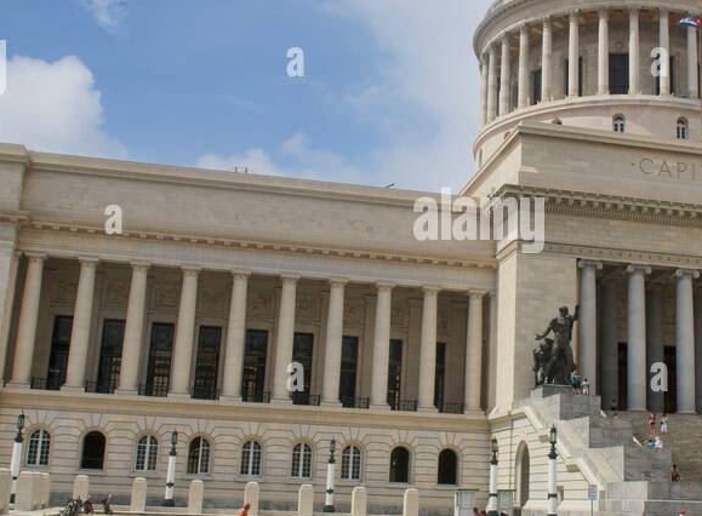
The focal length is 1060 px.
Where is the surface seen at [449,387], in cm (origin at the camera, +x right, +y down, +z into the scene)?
(544, 712, 5815)

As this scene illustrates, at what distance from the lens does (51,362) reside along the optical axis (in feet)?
188

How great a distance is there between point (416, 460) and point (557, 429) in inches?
489

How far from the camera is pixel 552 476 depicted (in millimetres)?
39906

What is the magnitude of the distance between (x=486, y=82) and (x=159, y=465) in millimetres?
39017

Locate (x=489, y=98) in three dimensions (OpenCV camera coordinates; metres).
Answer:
(10.12, -11.63, 76.93)

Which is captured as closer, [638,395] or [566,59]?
[638,395]

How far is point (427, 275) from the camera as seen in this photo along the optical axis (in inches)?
2231

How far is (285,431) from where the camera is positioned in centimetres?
5433

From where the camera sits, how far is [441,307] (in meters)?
59.0

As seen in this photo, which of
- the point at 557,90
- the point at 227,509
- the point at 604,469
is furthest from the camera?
the point at 557,90

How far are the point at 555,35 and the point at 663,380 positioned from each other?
3112 cm

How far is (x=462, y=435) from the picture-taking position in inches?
2144

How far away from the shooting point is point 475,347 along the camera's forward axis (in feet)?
184

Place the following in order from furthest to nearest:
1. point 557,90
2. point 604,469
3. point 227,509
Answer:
point 557,90 > point 227,509 > point 604,469

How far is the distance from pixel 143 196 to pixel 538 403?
77.9 ft

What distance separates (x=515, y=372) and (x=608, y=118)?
2392 cm

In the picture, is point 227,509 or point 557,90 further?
point 557,90

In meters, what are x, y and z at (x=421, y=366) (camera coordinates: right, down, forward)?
(3.81, 5.82, 56.71)

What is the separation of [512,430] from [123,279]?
2271 centimetres

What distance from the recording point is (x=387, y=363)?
184ft

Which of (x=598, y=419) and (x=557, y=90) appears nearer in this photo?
(x=598, y=419)

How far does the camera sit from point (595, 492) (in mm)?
38870
